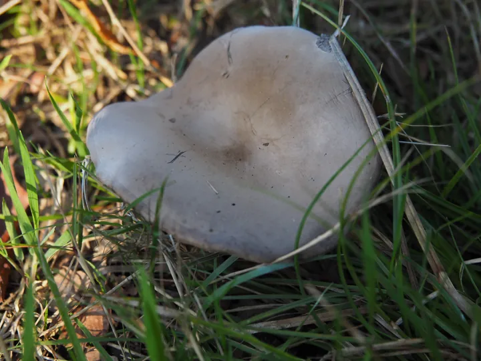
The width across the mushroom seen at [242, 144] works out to 6.9 cm.
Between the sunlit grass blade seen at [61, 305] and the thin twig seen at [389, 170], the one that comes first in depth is the sunlit grass blade.
